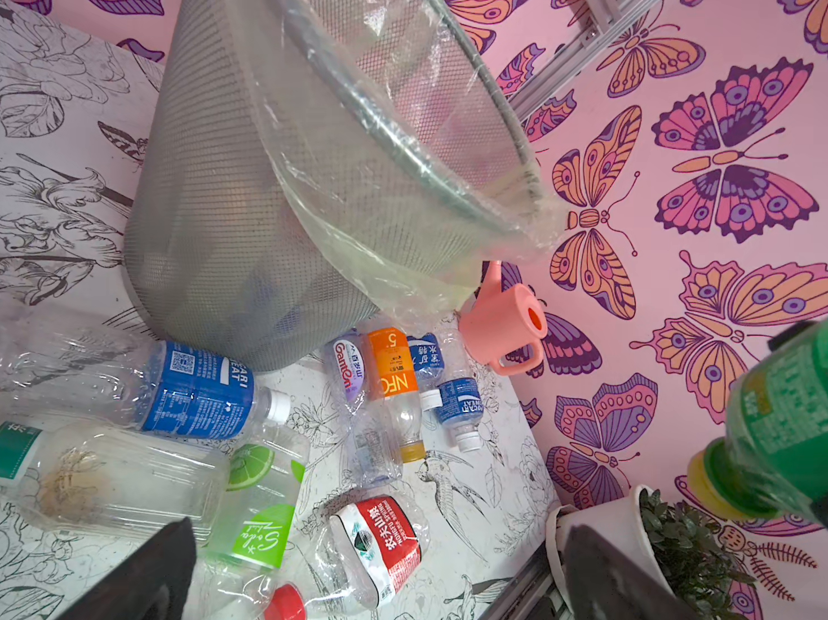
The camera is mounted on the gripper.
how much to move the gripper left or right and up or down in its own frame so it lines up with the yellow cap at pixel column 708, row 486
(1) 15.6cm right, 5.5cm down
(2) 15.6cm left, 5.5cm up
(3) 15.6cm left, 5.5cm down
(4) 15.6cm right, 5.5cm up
1
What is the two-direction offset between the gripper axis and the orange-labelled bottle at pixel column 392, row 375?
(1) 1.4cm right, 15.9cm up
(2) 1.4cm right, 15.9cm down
2
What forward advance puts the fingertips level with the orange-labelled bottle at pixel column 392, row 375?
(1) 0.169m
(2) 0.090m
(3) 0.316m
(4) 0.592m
3
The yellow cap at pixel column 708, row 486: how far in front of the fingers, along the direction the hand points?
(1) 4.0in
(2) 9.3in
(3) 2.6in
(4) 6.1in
3
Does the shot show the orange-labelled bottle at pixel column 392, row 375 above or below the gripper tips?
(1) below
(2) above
2
